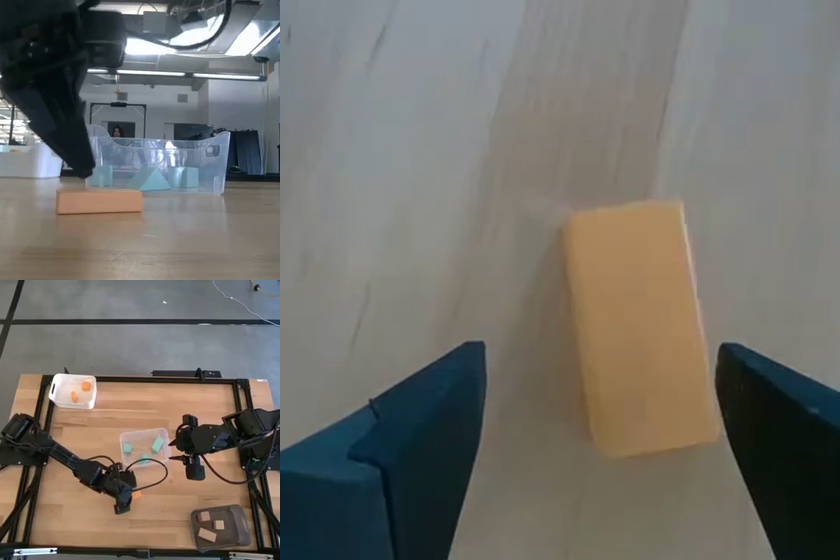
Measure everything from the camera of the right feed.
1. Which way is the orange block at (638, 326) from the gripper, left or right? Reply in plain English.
Going by the photo, right.
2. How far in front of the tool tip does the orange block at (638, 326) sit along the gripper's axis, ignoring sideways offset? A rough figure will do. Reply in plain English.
The orange block at (638, 326) is 2 centimetres ahead.
